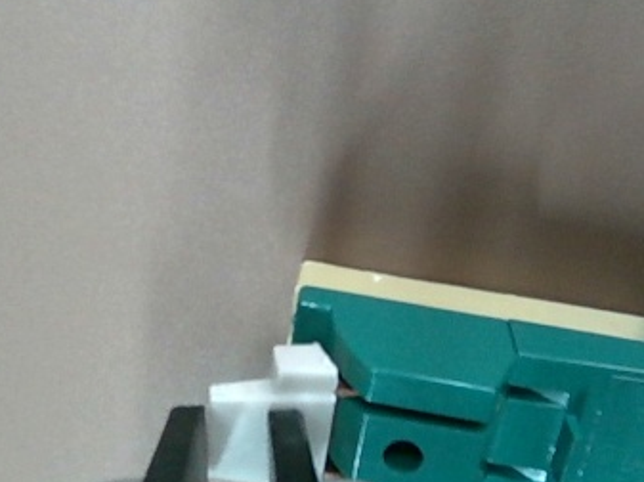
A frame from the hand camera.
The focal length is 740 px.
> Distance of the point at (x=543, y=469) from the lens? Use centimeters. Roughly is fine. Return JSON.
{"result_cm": 18}
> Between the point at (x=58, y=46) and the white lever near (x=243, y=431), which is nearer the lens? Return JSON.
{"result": "white lever near (x=243, y=431)"}
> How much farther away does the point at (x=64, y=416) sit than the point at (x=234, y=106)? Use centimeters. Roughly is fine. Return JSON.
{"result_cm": 4}
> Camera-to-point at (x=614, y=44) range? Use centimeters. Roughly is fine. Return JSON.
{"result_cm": 18}
